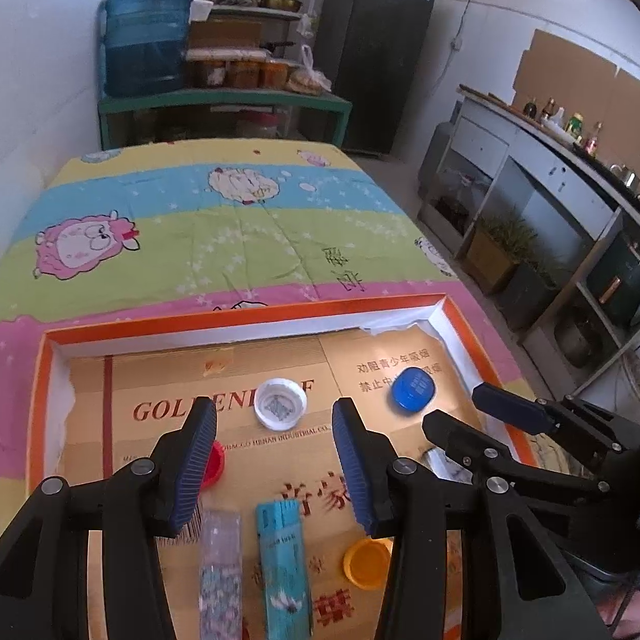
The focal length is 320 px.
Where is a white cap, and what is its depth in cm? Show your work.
Location: (280, 403)
Edge pixels: (253, 404), (307, 404)
Apparent size = 307 − 253 = 54 px
Physical size ≈ 3.2 cm
Depth = focal length × physical size / apparent size = 320 × 3.2 / 54 = 19.0 cm
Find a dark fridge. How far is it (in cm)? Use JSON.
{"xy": [381, 57], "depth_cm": 141.8}
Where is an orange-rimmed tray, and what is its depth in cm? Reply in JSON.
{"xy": [241, 316], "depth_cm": 20.0}
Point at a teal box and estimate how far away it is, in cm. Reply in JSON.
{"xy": [285, 563], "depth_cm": 12.3}
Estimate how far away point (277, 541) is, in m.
0.13
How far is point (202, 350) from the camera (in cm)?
20.8
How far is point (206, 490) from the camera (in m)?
0.15
